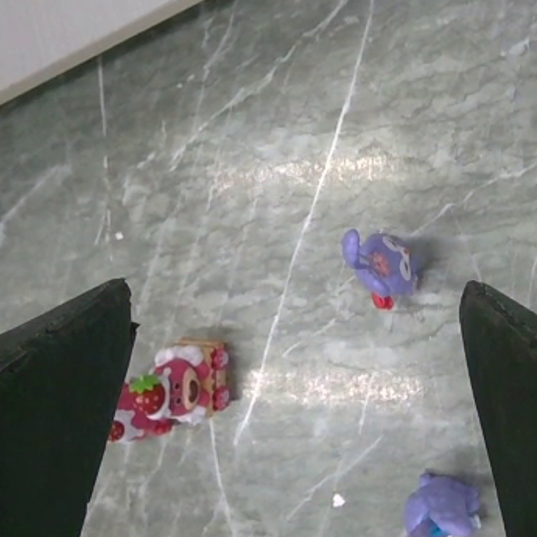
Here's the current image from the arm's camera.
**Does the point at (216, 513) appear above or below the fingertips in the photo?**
below

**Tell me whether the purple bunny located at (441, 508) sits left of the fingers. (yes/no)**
no

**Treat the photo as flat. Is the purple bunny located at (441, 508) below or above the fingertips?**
below

